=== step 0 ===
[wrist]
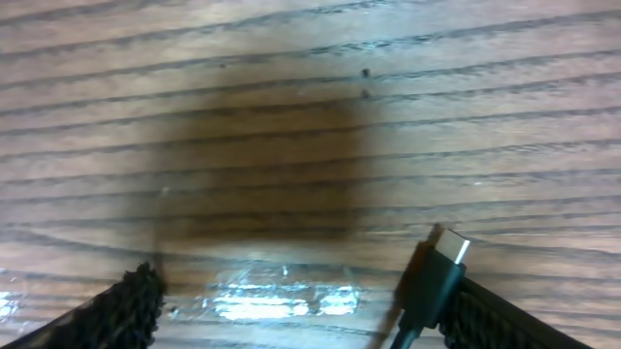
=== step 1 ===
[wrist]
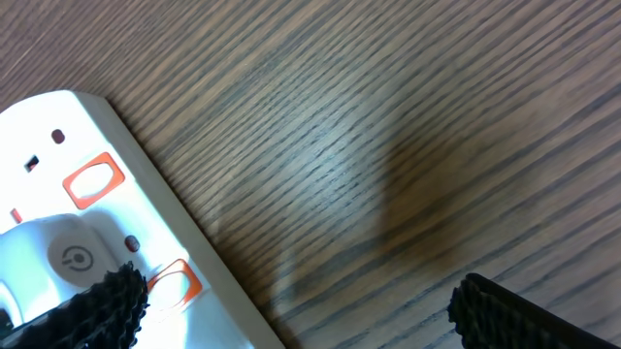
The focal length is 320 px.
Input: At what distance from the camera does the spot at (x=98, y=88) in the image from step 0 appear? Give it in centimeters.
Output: 9.0cm.
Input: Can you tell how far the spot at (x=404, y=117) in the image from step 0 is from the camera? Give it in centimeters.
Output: 9.0cm.
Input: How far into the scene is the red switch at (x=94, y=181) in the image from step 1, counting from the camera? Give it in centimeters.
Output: 12.8cm.
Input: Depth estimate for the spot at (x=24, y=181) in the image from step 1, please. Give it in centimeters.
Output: 13.4cm.
